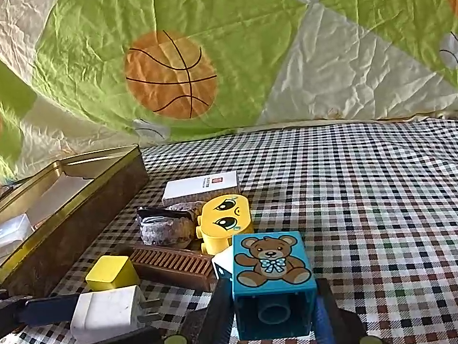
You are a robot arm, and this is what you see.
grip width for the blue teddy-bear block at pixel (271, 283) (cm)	3
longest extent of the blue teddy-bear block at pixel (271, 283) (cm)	5
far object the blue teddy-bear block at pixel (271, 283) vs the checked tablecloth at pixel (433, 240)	checked tablecloth
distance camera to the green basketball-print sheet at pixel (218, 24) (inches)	15
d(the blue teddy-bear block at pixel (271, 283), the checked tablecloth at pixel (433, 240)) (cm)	16
